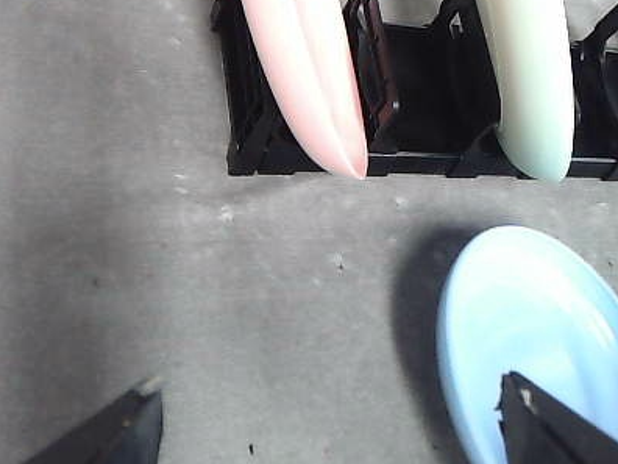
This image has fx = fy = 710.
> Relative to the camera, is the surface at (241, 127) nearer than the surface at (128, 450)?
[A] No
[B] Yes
A
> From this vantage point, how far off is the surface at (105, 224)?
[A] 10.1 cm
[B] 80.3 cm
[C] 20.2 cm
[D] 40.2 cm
D
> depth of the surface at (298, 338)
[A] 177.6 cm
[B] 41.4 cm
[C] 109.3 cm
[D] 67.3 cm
B
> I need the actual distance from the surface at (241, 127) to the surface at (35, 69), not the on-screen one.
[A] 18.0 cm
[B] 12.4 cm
B
